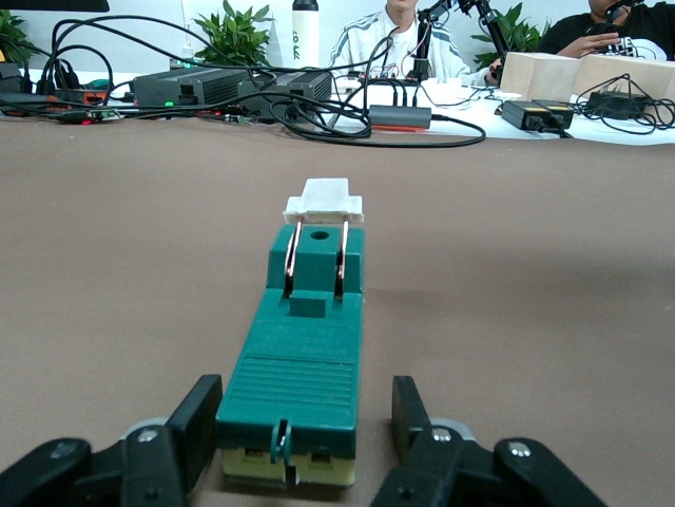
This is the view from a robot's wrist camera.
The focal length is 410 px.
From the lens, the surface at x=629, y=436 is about fifteen centimetres away.
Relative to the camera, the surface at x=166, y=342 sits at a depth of nineteen centimetres.
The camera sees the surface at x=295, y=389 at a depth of thirteen centimetres.
